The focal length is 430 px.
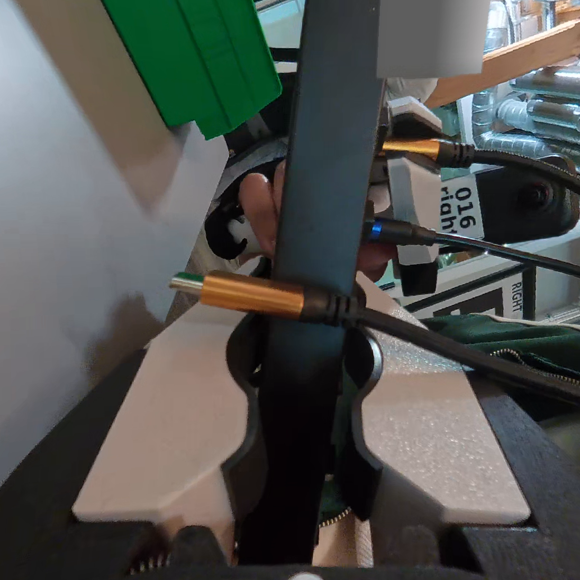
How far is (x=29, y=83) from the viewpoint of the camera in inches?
7.67

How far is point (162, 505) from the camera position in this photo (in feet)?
0.208

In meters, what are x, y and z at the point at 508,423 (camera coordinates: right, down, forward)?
(0.041, 0.025, 0.075)

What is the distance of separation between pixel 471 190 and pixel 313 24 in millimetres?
189

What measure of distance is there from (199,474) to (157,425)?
1.4 cm

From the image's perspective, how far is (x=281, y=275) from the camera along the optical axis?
0.099 m

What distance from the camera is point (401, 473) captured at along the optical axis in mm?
66

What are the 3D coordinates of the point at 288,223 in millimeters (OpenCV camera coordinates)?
(0, -15, 98)

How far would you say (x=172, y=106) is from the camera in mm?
364

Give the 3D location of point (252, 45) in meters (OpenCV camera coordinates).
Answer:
(-0.026, -0.184, 0.336)

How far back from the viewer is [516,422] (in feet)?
0.246

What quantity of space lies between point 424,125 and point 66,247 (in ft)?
0.465

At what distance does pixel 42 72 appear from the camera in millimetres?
208

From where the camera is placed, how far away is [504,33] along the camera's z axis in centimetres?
359.6

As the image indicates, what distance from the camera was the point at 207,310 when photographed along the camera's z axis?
11.0 cm
